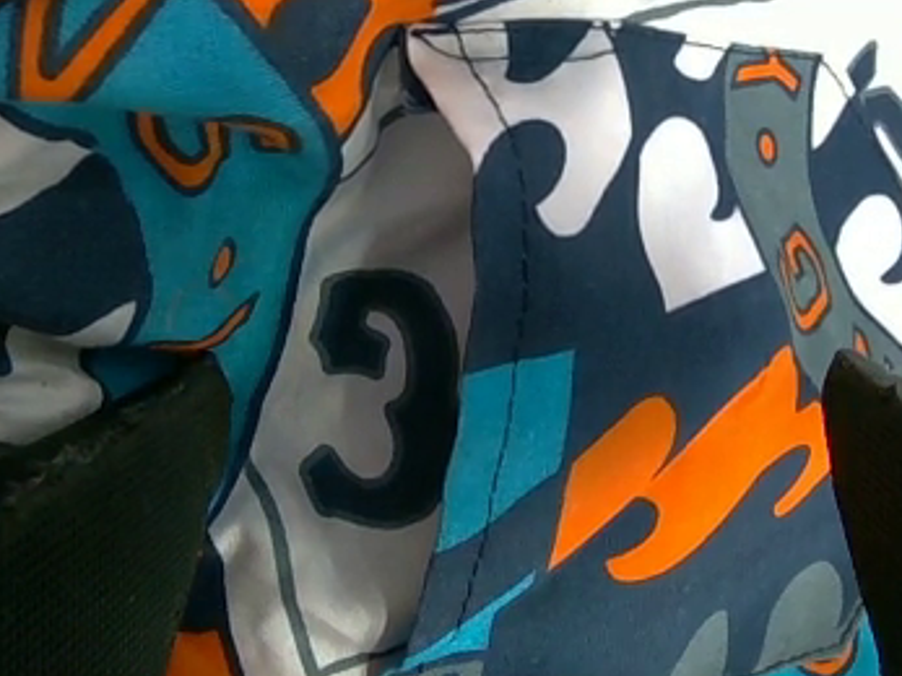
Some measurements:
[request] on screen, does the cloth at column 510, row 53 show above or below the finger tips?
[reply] above
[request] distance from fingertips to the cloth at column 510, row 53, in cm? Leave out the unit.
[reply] 4.7
